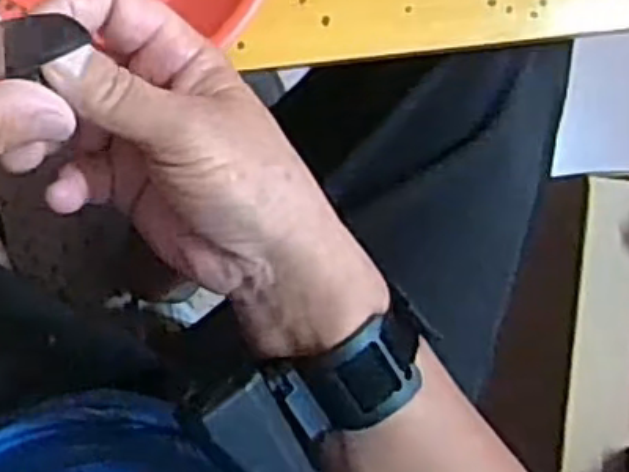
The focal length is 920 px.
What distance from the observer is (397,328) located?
37.0cm

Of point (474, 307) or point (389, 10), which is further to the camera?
point (474, 307)

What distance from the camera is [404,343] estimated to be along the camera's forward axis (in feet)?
1.220

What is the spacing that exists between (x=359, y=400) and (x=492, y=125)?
0.213m

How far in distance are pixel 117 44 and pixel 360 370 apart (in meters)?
0.156

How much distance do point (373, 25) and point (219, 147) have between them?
17.5cm

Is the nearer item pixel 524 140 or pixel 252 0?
pixel 252 0

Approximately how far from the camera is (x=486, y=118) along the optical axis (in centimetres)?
51.5

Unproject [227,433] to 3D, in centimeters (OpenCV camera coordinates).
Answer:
(-3.3, 7.4, 34.9)

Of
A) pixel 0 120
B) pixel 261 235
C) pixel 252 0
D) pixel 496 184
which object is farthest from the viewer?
pixel 496 184

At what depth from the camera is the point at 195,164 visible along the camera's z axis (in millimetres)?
323

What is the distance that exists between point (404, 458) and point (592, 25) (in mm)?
251

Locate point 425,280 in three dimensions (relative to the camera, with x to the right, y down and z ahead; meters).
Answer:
(0.061, 0.025, 0.527)

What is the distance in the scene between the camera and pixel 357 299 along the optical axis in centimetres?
36.2

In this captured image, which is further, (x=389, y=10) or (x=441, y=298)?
(x=441, y=298)

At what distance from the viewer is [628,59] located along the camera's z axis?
3.741 feet

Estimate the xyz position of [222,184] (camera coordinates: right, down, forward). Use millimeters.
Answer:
(-33, -18, 327)

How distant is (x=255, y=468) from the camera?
1.180 feet

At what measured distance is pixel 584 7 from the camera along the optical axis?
49.4 centimetres

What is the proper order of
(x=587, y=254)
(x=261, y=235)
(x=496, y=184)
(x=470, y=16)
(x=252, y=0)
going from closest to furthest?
(x=261, y=235), (x=252, y=0), (x=470, y=16), (x=496, y=184), (x=587, y=254)

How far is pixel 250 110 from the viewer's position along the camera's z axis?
0.345 meters

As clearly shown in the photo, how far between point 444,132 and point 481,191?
4.2cm
